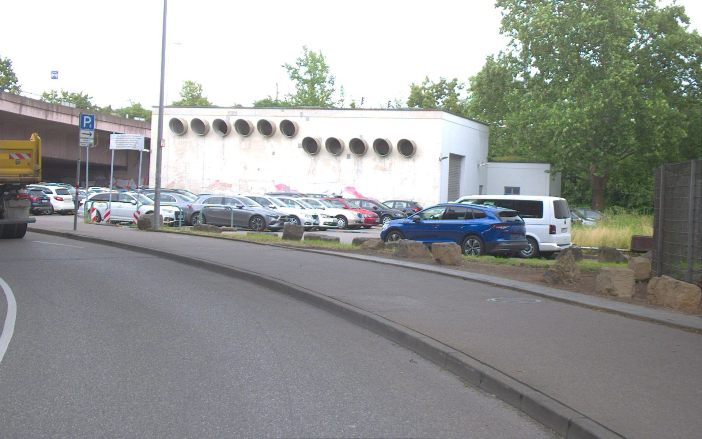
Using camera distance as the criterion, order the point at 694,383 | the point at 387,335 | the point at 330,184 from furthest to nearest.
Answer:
the point at 330,184 > the point at 387,335 > the point at 694,383

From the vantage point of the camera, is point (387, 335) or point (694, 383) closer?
point (694, 383)

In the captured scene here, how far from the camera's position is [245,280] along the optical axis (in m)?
20.0

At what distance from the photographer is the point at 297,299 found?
54.9 ft

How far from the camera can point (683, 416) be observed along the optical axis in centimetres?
783

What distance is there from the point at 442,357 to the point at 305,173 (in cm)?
6567

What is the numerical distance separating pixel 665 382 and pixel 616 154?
71.2 meters

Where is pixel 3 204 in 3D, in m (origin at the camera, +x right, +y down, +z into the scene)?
(-8.53, -0.26, 30.98)

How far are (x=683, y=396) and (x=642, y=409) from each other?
777 millimetres

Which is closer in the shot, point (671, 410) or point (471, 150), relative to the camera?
point (671, 410)

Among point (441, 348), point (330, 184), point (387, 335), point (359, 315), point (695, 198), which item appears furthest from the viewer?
point (330, 184)

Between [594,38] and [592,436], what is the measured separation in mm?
73769

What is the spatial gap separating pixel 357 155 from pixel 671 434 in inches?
2693

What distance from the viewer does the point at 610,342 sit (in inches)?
455

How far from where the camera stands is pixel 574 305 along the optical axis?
15.5m

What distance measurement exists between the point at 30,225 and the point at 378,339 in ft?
69.1

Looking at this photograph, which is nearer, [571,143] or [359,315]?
[359,315]

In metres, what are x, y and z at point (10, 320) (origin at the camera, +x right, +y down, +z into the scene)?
(-3.81, 1.18, 14.11)

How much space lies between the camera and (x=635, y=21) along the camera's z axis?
7771cm

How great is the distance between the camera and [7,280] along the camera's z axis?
65.5 feet

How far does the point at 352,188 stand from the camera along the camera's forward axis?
248 ft

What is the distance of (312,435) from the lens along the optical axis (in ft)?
25.8

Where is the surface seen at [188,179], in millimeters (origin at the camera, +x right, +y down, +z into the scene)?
(-10092, -2208, 79193)
